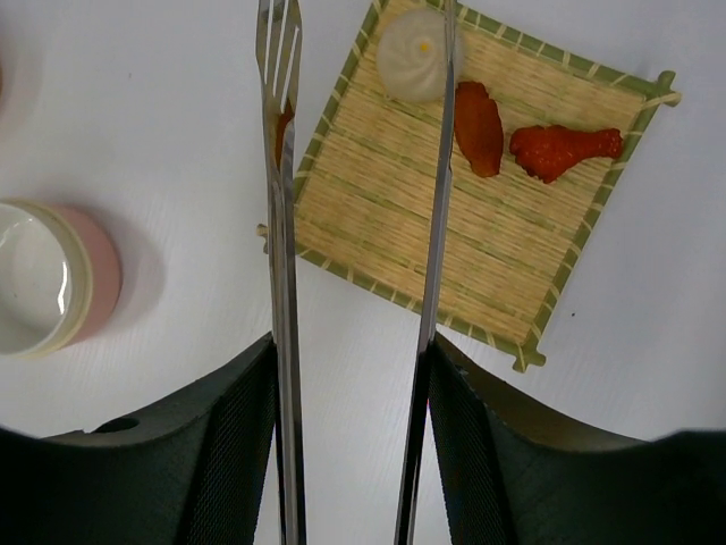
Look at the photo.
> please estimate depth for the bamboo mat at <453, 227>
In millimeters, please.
I'd estimate 328mm.
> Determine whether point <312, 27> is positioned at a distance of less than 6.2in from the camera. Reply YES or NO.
NO
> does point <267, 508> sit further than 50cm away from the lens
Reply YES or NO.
NO
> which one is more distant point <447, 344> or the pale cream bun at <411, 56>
The pale cream bun at <411, 56>, I'd say.
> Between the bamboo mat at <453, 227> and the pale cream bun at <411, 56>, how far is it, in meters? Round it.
That's roughly 0.12m.
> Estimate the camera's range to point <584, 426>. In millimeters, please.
Roughly 75mm.
